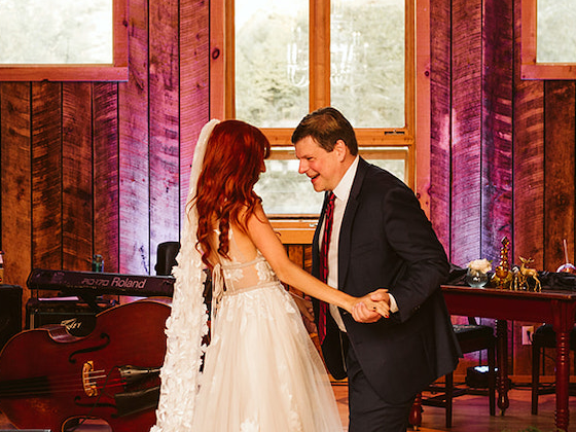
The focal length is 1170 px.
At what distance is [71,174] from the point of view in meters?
8.30

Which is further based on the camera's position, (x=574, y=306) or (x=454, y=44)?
(x=454, y=44)

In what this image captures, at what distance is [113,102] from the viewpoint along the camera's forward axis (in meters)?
8.31

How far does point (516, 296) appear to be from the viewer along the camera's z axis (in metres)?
6.19

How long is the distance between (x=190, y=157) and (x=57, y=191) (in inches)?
38.7

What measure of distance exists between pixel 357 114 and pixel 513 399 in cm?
226

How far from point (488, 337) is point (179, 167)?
261 cm

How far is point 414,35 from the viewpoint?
8.35 m

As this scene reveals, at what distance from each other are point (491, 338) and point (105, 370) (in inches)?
90.3

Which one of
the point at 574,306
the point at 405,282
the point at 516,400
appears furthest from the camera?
the point at 516,400

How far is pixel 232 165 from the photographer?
4.19 meters

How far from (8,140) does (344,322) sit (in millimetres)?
4801

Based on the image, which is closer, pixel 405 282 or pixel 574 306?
pixel 405 282

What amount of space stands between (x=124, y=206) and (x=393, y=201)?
4.56 metres

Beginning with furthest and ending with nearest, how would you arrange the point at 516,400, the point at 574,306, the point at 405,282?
1. the point at 516,400
2. the point at 574,306
3. the point at 405,282

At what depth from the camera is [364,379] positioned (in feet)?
13.1

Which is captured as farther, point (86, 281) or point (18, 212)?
point (18, 212)

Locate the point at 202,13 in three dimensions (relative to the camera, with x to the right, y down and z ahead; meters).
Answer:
(-0.61, -1.43, 8.31)

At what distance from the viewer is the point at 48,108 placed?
27.2 feet

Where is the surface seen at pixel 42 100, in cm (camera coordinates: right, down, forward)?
(-174, -82, 830)

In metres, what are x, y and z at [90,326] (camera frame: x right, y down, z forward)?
(-1.14, 0.64, 6.75)

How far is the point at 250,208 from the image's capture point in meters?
4.25

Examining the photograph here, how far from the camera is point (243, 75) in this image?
8.39m
